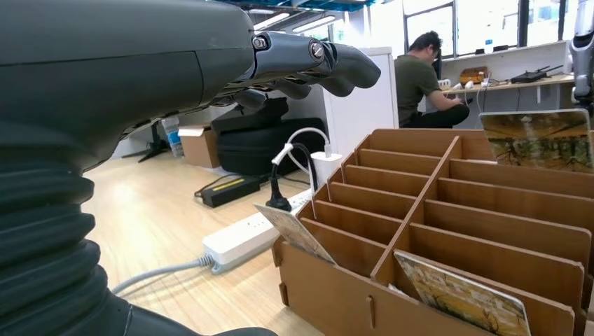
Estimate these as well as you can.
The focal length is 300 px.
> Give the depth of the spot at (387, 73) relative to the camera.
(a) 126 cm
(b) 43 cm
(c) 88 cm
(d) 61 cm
d
